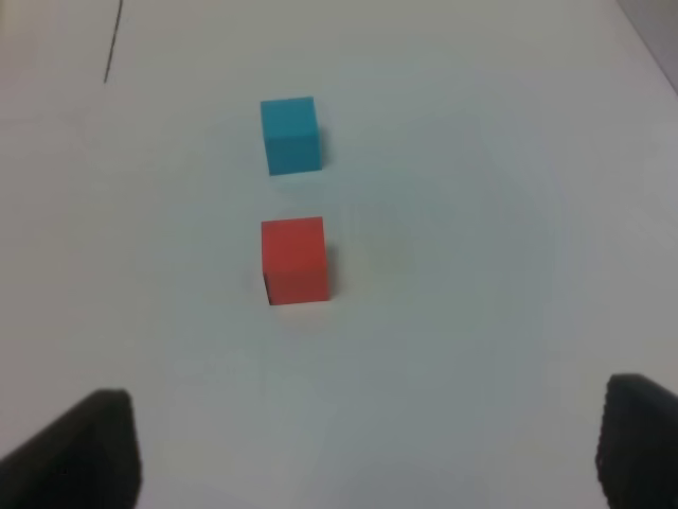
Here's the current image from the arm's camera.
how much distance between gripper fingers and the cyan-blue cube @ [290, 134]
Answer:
around 0.362 meters
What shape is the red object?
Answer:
It is shaped like a cube.
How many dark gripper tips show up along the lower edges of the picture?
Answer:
There are two dark gripper tips.
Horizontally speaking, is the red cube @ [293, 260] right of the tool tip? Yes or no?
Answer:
no
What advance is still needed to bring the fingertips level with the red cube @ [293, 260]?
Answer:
around 0.260 meters
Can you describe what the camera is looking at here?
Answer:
A red block and a blue block sit on a pale, smooth surface, one beyond the other. Dark, blurry gripper tips poke in at the lower left and lower right corners, and a thin dark line is visible near the top left.
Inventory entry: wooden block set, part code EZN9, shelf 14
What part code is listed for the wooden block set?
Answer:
Part code EZN9
